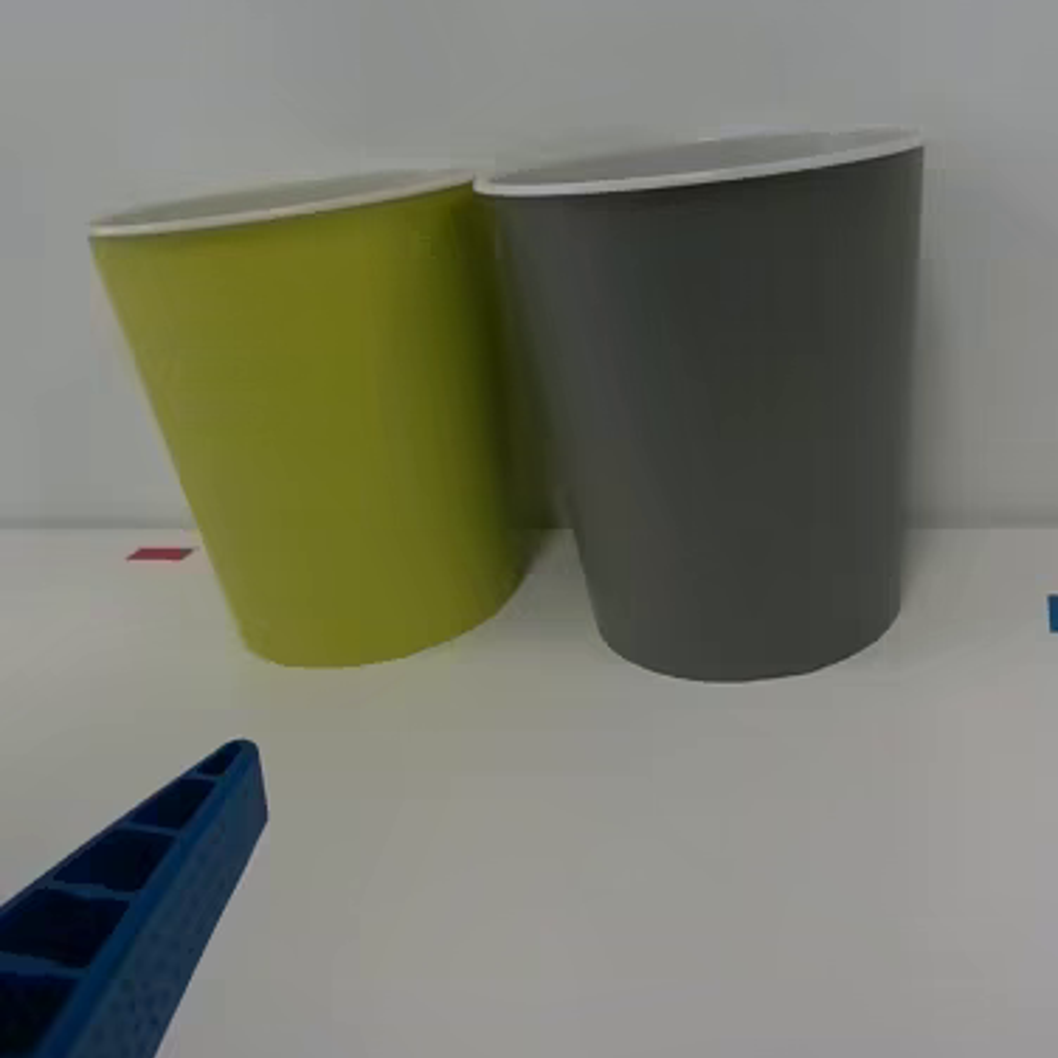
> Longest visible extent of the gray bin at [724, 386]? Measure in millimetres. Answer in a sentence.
End to end, the gray bin at [724, 386] spans about 278 millimetres.
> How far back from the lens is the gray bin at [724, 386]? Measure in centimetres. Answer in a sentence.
The range from the camera to the gray bin at [724, 386] is 44.6 centimetres.
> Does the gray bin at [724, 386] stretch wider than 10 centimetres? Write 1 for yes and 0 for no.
1
